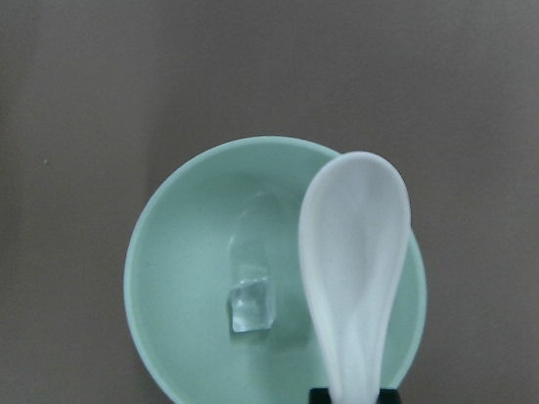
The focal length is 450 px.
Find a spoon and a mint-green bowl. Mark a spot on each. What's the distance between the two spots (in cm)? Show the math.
Spoon: at (352, 256), depth ≈ 15.8 cm
Mint-green bowl: at (181, 267), depth ≈ 23.0 cm
Offset in the image plane ≈ 8.3 cm
Depth offset = 23.0 − 15.8 = 7.2 cm
Total distance = √(offset in the image plane² + depth offset²) = √(8.3² + 7.2²) = 11.0 cm
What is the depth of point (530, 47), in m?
0.241
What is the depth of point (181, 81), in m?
0.265
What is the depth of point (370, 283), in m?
0.154
